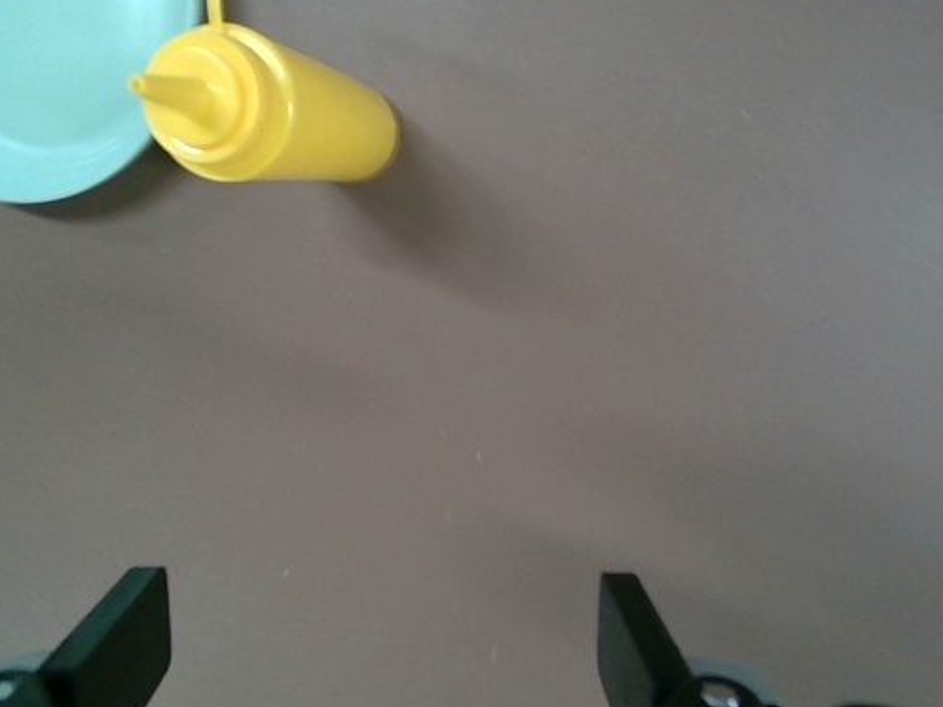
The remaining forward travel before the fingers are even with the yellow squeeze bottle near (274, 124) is 6.8 centimeters.
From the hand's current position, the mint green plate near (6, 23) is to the left.
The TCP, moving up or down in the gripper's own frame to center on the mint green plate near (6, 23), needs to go 18.7 centimeters up.
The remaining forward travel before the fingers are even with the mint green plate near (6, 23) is 23.4 centimeters.
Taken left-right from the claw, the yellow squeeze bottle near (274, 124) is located 3.8 centimeters left.
